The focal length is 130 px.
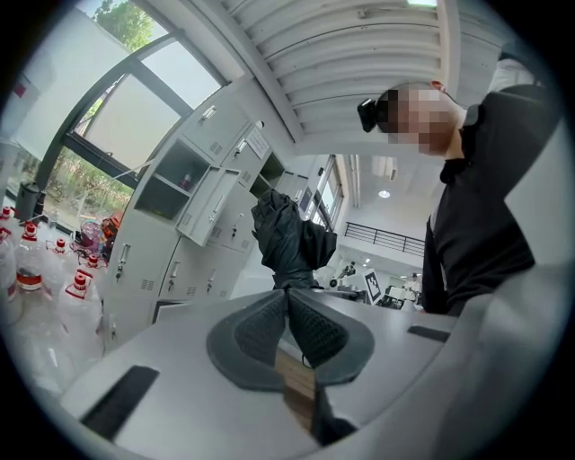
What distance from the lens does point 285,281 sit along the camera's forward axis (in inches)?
7.65

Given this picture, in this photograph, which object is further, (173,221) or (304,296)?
(173,221)

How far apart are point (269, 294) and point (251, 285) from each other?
1.288 meters

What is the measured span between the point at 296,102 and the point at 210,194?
186.4cm

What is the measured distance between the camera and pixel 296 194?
1252 millimetres

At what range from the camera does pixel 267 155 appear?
1056 millimetres

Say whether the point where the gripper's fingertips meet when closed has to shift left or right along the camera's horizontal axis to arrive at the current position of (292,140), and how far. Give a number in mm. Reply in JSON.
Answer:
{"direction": "right", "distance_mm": 90}

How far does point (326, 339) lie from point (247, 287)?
131.9 cm

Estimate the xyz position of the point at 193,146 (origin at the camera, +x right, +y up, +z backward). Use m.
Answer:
(-0.518, 0.454, -0.604)

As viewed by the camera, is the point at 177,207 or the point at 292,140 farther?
the point at 292,140

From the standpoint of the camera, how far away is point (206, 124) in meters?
0.610

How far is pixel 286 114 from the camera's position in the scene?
1.589m

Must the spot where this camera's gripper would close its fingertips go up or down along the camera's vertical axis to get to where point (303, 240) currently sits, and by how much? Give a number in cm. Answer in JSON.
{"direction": "up", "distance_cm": 3.4}

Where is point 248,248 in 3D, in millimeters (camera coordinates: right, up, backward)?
(-330, -178, -1146)

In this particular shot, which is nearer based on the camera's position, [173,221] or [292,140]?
[173,221]

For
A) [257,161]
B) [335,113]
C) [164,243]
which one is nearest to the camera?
[164,243]

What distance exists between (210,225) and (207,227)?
0.019m

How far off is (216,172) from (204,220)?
0.994 feet

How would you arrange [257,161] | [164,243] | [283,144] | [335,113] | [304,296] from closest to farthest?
[304,296]
[164,243]
[257,161]
[335,113]
[283,144]

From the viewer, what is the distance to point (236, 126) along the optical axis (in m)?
0.766

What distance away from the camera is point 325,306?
77 mm

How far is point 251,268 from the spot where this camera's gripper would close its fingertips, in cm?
124.5

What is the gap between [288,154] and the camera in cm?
202.4

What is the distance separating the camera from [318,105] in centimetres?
143.3

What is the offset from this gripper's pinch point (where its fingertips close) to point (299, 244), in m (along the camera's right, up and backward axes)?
(0.012, 0.027, -0.098)

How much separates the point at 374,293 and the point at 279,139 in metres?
2.131

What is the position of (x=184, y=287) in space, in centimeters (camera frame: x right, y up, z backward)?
(-65.9, -39.0, -71.5)
